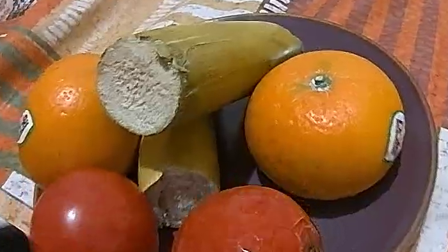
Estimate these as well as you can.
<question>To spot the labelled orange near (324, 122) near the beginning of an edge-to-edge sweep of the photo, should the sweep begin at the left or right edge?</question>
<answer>Right.</answer>
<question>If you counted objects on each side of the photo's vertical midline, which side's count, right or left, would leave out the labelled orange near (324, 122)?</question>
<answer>Left.</answer>
